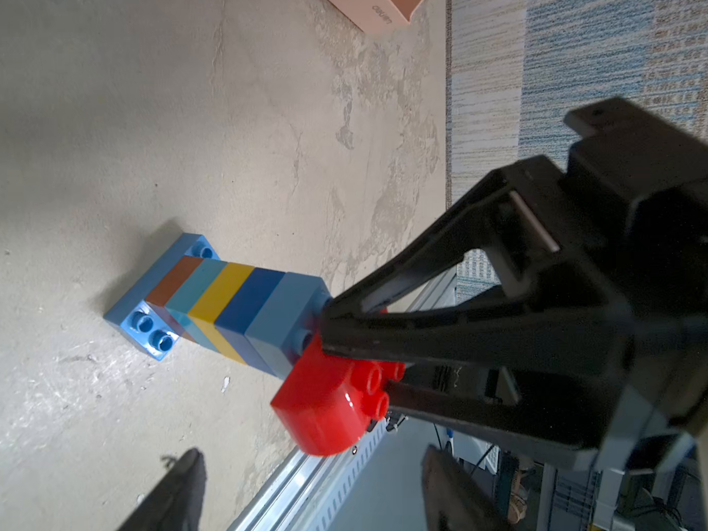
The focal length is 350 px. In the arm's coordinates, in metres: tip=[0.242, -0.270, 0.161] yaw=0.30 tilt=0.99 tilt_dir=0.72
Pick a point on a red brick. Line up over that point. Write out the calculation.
Red brick: at (324, 404)
Where the gripper would land: (95, 355)
Error right in the picture ≈ 0.012 m
Error up in the picture ≈ 0.010 m, after correcting for the viewing angle (in raw pixels, the point is below the landing spot)
Picture right, in the arm's axes = (cos(yaw), sin(yaw)) = (cos(0.30), sin(0.30)) = (0.955, 0.296)
Picture up, in the arm's axes = (-sin(yaw), cos(yaw)) = (-0.296, 0.955)
Move = error right · picture right + error up · picture up = 0.012 · (0.955, 0.296) + 0.010 · (-0.296, 0.955) = (0.009, 0.013) m
Target = tip + move = (0.242, -0.270) + (0.009, 0.013) = (0.251, -0.257) m
Length of the move = √(0.009² + 0.013²) = 0.016 m
Lined up already (within 0.02 m)? 0.016 < 0.02, so yes
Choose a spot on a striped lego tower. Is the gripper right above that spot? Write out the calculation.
Striped lego tower: at (229, 308)
Where the gripper would land: (95, 355)
Error right in the picture ≈ 0.025 m
Error up in the picture ≈ 0.028 m
Picture right, in the arm's axes = (cos(yaw), sin(yaw)) = (cos(0.30), sin(0.30)) = (0.955, 0.296)
Picture up, in the arm's axes = (-sin(yaw), cos(yaw)) = (-0.296, 0.955)
Move = error right · picture right + error up · picture up = 0.025 · (0.955, 0.296) + 0.028 · (-0.296, 0.955) = (0.016, 0.034) m
Target = tip + move = (0.242, -0.270) + (0.016, 0.034) = (0.258, -0.236) m
Length of the move = √(0.016² + 0.034²) = 0.038 m
Lined up (within 0.02 m)? 0.038 ≥ 0.02, so no
